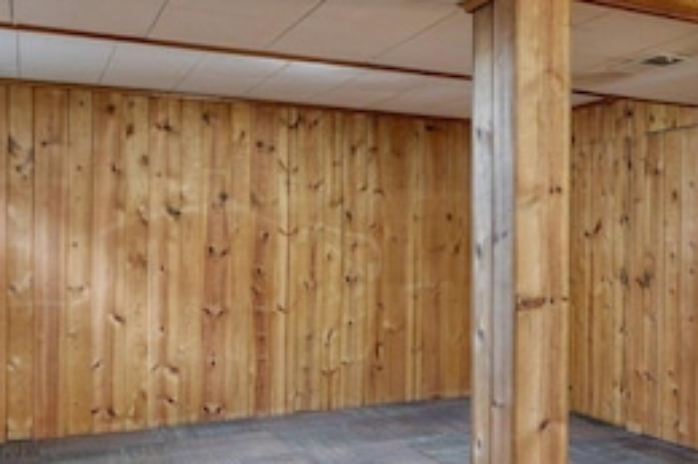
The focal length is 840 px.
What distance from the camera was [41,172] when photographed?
219 inches

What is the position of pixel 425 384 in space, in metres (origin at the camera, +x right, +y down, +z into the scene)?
(0.61, 1.17, 6.41)

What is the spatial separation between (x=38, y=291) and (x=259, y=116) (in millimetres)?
1756

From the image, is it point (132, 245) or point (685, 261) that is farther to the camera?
point (132, 245)

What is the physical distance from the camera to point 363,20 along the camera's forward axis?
128 inches

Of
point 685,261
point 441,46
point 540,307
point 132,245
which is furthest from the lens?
point 132,245

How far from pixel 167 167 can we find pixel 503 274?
3678mm

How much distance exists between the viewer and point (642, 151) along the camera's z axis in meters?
5.28

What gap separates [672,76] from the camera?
3779 mm

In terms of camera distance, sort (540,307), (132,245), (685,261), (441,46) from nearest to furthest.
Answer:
1. (540,307)
2. (441,46)
3. (685,261)
4. (132,245)

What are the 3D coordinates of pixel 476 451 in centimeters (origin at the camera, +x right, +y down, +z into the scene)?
(42, 71, 266)

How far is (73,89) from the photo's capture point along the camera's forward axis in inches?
220

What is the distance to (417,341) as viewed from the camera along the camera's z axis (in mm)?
6400

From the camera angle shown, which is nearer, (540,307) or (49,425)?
(540,307)

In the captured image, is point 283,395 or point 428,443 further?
point 283,395

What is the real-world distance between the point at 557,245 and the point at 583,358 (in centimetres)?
362

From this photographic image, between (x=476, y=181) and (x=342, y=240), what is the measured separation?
355 centimetres

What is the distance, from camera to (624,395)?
5383 mm

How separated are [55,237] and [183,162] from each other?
0.90 m

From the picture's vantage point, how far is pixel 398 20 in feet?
10.6

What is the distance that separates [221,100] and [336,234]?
1.20 meters

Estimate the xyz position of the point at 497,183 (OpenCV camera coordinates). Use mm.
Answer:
(466, -148, 2569)

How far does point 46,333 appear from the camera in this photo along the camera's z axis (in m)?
5.53
